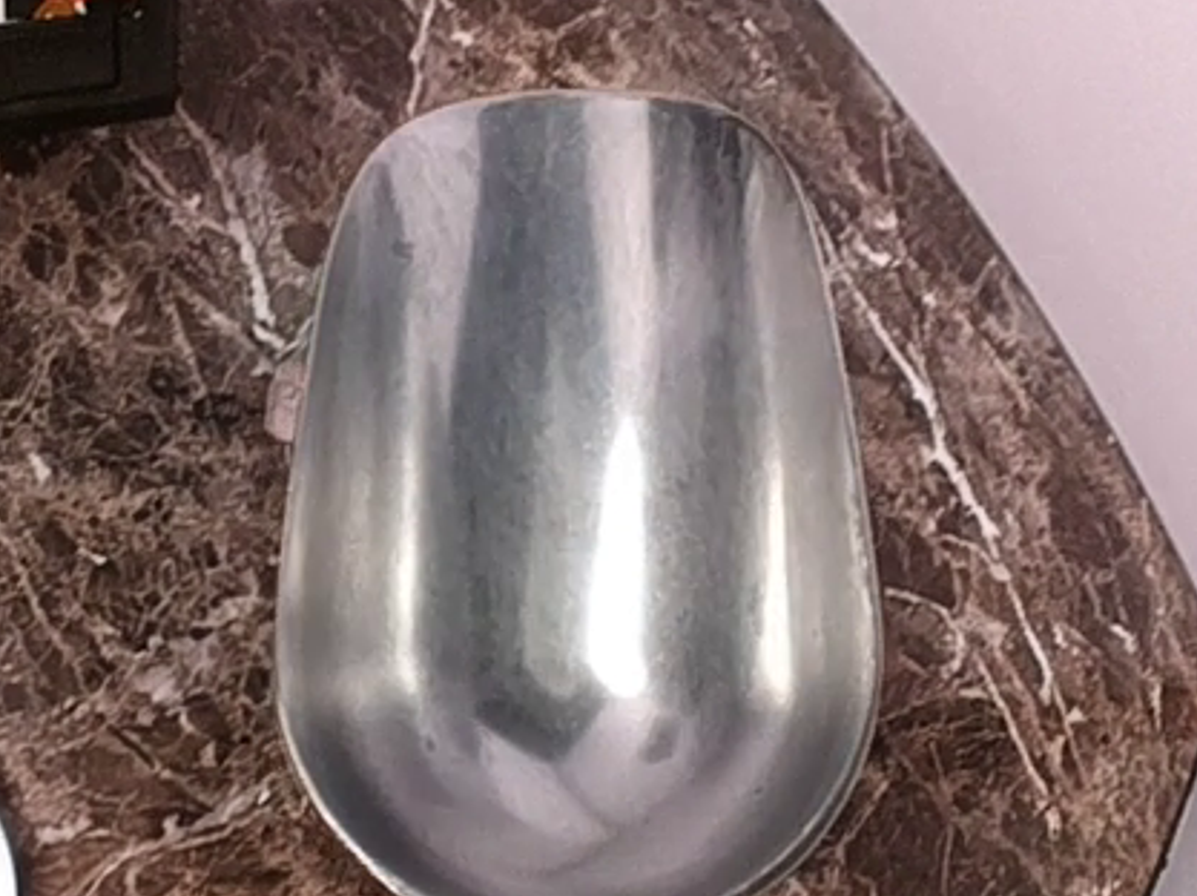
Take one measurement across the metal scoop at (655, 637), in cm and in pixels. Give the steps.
Physical size ≈ 6.0 cm
Opposite edges: (279, 637), (879, 637)
Apparent size = 879 - 279 = 600 px
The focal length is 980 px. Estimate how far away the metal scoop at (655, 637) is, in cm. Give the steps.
Distance from the camera = focal length × physical size / apparent size = 980 × 6.0 / 600 = 9.8 cm
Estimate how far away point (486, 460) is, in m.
0.109
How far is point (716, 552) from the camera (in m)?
0.106
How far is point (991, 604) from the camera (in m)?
0.427
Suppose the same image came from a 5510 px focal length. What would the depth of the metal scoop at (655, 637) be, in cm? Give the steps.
Distance from the camera = focal length × physical size / apparent size = 5510 × 6.0 / 600 = 55.1 cm
